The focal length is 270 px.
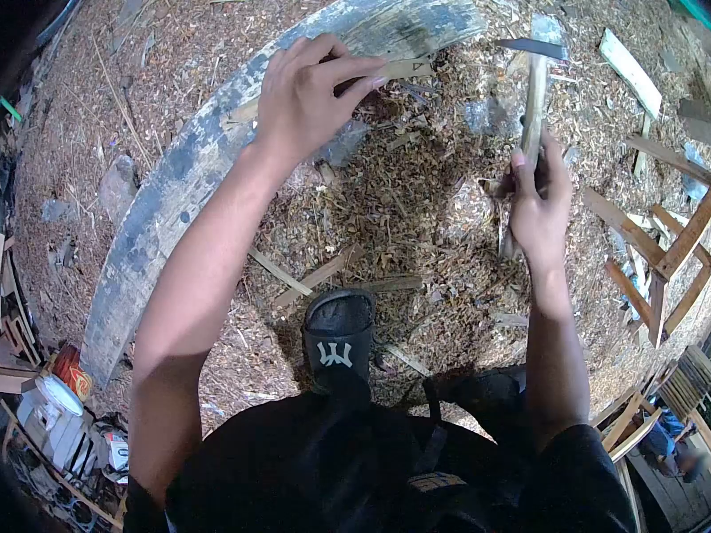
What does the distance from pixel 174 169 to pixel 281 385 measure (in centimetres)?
46.3

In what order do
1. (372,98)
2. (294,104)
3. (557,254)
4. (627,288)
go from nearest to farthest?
1. (294,104)
2. (557,254)
3. (372,98)
4. (627,288)

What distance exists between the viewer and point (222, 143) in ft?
0.855

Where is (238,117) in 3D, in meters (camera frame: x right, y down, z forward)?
(-0.129, -0.160, 0.243)

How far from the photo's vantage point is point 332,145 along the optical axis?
0.335 meters

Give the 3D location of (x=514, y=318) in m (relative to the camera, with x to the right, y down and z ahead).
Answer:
(0.297, 0.098, 0.444)

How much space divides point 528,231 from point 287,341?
1.392 feet

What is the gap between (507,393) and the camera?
1.456ft

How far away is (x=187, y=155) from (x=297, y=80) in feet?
0.563

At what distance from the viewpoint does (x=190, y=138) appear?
25.3cm

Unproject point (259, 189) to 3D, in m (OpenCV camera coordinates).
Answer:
(-0.087, -0.068, 0.227)

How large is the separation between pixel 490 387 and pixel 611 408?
3.580ft

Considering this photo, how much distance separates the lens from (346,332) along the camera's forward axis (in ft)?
1.335

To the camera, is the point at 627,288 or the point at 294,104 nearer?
the point at 294,104

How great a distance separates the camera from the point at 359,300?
16.05 inches

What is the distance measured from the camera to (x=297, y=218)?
377mm

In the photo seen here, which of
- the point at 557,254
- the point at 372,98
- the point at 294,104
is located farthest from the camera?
the point at 372,98

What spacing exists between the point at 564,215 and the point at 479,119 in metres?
0.191

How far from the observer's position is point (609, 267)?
16.10 inches

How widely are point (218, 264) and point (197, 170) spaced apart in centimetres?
14.4

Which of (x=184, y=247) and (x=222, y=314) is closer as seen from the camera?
(x=184, y=247)

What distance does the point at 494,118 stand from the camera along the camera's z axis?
1.025 feet

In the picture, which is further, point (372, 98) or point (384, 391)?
point (384, 391)
